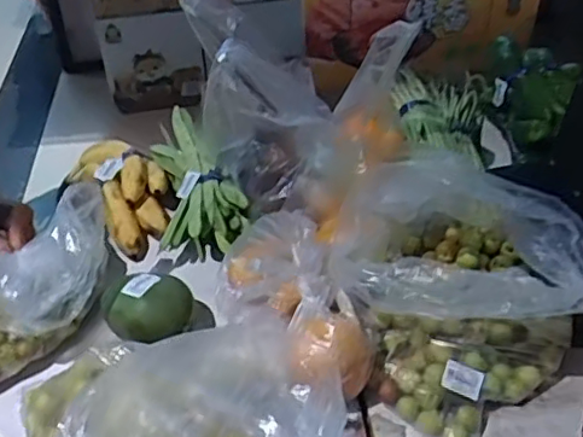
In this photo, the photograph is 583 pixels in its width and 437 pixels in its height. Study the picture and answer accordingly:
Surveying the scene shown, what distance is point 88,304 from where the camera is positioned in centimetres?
82.8

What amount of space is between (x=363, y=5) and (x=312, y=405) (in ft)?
7.683

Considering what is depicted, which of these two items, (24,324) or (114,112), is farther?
(114,112)

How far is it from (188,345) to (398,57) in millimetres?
443

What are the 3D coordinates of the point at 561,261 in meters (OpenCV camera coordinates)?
(0.257, 0.041, 0.679)

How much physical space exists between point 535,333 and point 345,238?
0.218 m

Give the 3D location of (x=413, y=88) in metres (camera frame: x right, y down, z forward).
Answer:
(0.178, -0.189, 1.030)

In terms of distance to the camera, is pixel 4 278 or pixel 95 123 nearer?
pixel 4 278

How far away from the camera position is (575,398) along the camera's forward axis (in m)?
0.719

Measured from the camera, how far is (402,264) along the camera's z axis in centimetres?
74.5

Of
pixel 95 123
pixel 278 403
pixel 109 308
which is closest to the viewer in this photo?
pixel 278 403

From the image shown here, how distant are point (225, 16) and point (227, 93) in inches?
7.73

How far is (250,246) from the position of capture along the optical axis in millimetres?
791

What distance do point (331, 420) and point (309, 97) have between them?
411 mm

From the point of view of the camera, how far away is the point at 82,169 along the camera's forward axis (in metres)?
1.003

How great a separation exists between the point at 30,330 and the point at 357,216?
37.7cm

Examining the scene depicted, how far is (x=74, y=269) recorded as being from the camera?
2.426ft

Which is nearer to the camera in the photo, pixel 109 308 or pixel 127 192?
pixel 109 308

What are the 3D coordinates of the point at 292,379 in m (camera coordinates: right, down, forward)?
(0.001, 0.140, 0.608)

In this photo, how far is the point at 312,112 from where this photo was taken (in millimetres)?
814

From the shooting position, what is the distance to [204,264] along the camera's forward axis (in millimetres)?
902

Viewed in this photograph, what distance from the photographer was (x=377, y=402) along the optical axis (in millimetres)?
727

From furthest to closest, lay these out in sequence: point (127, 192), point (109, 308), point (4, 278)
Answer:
1. point (127, 192)
2. point (109, 308)
3. point (4, 278)
